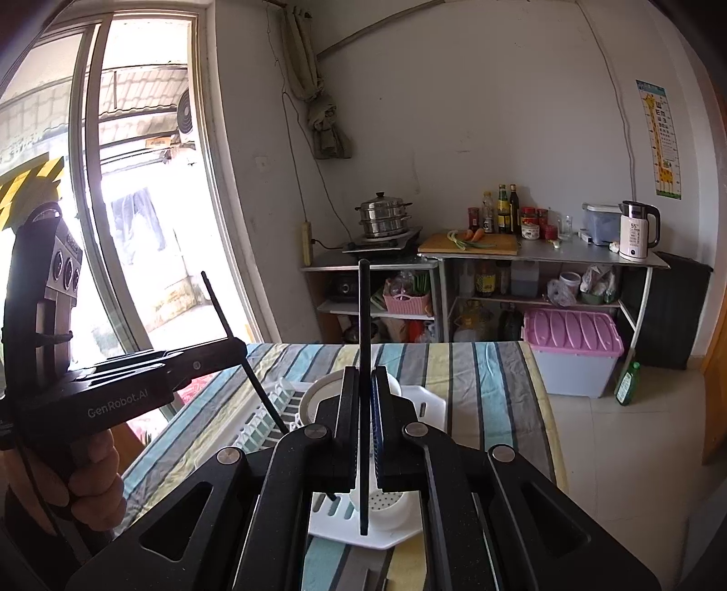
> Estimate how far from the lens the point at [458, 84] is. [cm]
It's roughly 109.9 cm from the lens.
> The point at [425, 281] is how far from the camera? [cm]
Maybe 128.4 cm.
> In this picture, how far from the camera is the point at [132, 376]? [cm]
Looks like 8.8 cm.
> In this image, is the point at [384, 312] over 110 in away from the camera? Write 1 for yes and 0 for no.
0
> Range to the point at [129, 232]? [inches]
It's roughly 73.2 in from the lens.
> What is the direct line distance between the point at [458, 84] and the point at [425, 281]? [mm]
I'd say 1126 mm.
